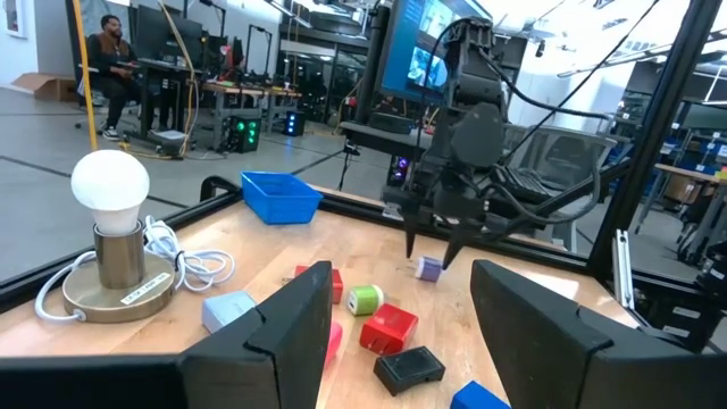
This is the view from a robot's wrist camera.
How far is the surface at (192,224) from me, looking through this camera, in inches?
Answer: 23.2 inches.
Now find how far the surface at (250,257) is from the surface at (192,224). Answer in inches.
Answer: 5.5 inches.
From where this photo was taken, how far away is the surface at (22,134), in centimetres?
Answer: 344.3 centimetres.
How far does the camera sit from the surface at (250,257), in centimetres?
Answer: 52.4 centimetres.
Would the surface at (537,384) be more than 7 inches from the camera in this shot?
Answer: No.
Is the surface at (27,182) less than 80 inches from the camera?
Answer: No.
